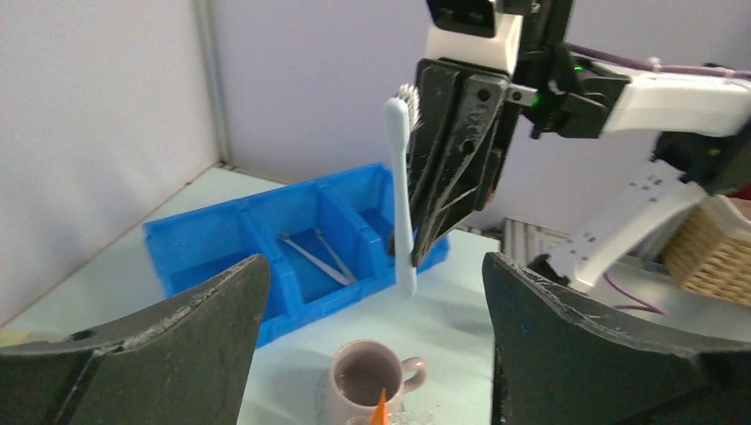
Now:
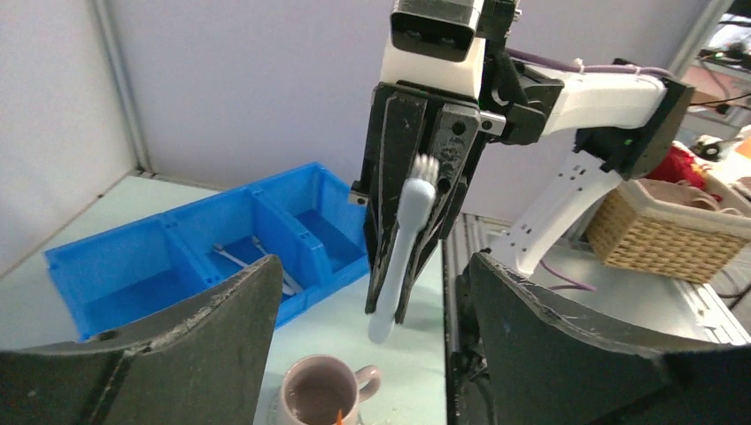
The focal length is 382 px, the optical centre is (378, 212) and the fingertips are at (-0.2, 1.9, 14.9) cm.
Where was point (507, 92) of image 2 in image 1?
[566, 83]
